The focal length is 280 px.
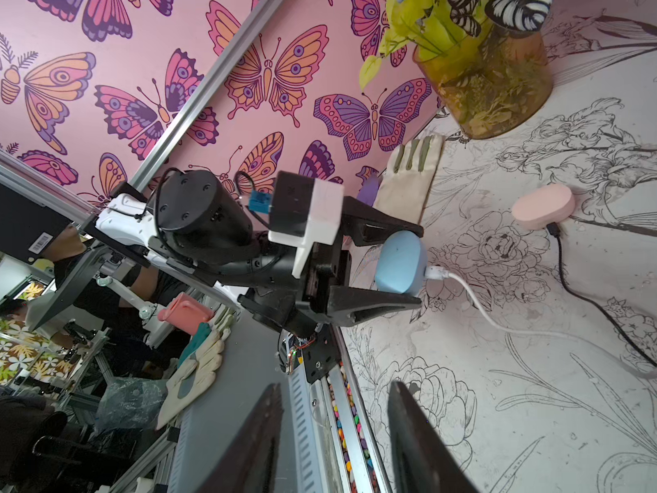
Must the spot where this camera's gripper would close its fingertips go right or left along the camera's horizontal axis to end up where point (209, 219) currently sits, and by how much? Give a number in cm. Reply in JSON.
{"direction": "left", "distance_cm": 9.5}

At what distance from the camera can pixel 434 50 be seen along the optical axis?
392mm

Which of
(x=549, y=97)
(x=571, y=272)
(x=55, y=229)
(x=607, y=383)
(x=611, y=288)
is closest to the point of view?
(x=607, y=383)

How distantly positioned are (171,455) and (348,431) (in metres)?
0.539

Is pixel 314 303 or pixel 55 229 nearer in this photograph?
pixel 314 303

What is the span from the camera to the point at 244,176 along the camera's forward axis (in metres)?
0.678

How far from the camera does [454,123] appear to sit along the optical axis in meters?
0.557

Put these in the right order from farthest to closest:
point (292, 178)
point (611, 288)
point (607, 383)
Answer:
point (611, 288), point (607, 383), point (292, 178)

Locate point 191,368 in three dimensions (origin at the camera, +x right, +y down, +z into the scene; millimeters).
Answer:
(-373, 309, 769)

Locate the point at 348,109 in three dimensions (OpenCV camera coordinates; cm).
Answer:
(4.8, -31.1, 66.4)

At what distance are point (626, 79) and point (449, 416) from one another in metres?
0.449

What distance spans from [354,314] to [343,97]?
555 mm

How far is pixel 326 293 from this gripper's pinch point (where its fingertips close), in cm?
14.7

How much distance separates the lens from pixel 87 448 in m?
2.074

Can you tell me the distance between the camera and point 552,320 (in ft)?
0.892

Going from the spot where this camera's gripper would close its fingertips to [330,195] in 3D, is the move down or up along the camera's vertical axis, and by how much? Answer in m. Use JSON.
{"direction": "up", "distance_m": 0.080}

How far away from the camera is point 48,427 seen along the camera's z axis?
1940mm

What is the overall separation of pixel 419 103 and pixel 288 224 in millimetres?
662

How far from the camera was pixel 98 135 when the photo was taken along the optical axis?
1.937ft

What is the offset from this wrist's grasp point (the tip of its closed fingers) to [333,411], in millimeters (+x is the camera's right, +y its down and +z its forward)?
(5, 174, 312)

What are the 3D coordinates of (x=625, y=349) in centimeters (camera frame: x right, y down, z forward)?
(24.7, 8.0, 22.6)

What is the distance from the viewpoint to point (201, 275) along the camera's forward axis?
291 mm

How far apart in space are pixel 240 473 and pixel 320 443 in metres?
0.390

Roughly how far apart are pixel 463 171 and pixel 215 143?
53.1 cm

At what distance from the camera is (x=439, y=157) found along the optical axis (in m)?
0.533

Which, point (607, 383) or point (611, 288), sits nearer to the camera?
point (607, 383)

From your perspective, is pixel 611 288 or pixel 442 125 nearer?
pixel 611 288
